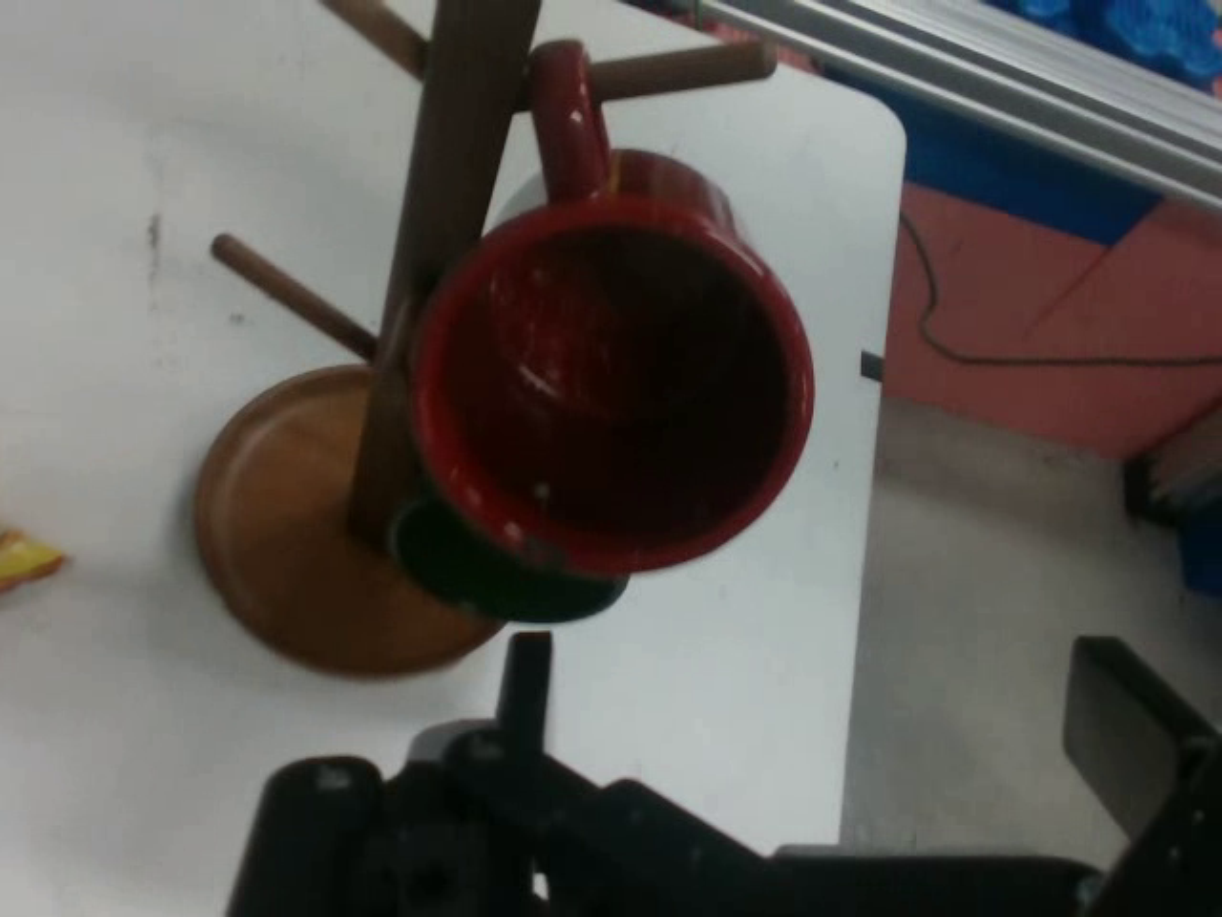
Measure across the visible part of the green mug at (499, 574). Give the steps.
Actual span ~ 8.3 cm
Edge pixels: (390, 527), (591, 614)
Span in the image = sqrt((591 - 390)**2 + (614 - 527)**2) = 219 px
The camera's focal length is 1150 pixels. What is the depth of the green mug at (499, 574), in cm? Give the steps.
Distance from the camera = focal length * actual span / span in the image = 1150 * 8.3 / 219 = 43.6 cm
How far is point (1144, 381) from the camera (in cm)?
131.2
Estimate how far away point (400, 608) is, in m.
0.493
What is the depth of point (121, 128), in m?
0.580
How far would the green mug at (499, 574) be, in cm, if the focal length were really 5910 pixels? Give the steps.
Distance from the camera = focal length * actual span / span in the image = 5910 * 8.3 / 219 = 224.0 cm
